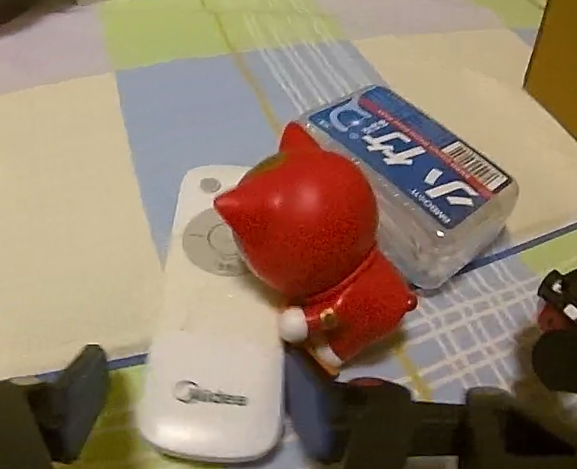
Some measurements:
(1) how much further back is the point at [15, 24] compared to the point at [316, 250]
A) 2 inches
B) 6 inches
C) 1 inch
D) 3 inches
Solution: B)
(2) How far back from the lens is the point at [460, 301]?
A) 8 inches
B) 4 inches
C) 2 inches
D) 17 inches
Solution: A)
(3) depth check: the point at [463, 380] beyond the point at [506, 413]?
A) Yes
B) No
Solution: A)
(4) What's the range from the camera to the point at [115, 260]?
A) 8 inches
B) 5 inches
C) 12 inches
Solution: A)
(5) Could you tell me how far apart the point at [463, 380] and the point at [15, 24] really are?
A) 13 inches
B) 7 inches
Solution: A)
